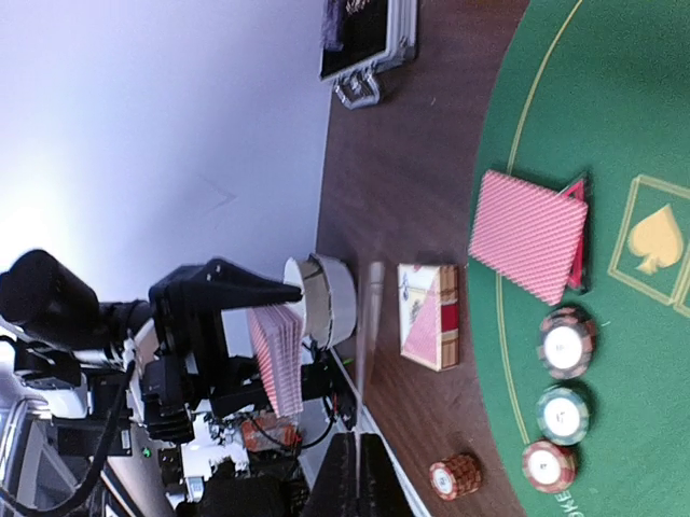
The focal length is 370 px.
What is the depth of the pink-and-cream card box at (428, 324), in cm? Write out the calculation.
Actual size ≈ 9.2 cm
Edge pixels: (427, 266), (430, 368)
Size in pixels = √((430 - 427)² + (368 - 266)²) = 102 px
Depth = focal length × actual size / size in pixels = 370 × 9.2 / 102 = 33.4 cm
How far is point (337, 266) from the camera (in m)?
0.51
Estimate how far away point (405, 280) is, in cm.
34.5
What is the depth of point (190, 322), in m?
0.23
